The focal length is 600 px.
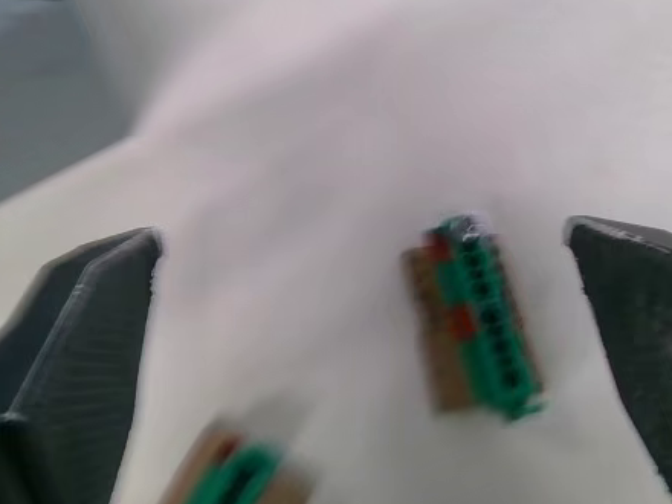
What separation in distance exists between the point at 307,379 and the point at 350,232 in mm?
38

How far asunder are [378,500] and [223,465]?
0.034m

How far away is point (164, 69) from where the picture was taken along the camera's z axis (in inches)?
6.47

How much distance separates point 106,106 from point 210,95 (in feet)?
0.098

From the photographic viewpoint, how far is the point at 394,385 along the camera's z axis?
139 mm

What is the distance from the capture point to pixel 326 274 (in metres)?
0.147

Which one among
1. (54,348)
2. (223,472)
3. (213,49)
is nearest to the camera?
(54,348)

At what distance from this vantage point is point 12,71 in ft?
0.387

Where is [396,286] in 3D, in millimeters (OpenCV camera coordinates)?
(15, 8, 147)

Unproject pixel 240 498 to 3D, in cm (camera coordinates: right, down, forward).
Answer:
(-1.8, 4.7, 11.7)

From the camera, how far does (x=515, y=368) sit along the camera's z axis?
12.7 centimetres

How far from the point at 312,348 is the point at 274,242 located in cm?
2.9

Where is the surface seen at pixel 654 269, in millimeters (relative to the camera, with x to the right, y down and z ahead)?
(41, 2, 78)

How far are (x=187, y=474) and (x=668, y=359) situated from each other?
0.295 feet

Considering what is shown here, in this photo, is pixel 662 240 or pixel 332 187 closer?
pixel 662 240

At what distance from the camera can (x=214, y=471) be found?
11.9cm

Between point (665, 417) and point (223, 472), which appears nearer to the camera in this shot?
point (665, 417)

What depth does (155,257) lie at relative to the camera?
0.319ft

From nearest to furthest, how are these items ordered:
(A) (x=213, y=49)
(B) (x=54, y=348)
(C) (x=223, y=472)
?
1. (B) (x=54, y=348)
2. (C) (x=223, y=472)
3. (A) (x=213, y=49)

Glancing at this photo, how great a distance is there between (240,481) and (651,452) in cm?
7.3

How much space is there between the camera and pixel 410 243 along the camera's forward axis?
15.0cm

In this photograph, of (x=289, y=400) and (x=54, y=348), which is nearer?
(x=54, y=348)

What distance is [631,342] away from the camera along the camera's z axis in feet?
0.280
